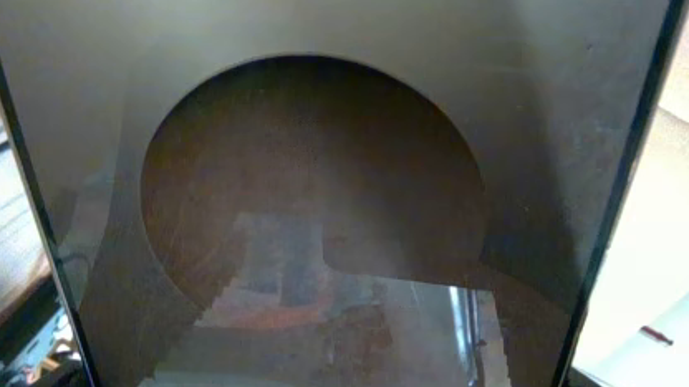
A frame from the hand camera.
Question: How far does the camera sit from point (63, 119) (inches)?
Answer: 2.8 in

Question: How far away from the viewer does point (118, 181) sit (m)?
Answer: 0.075 m

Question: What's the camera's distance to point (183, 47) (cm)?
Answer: 6.7 cm

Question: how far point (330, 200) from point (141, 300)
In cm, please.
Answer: 3.5 cm

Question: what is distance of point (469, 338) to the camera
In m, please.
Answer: 0.086 m

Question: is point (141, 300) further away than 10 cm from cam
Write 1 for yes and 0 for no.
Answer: 0

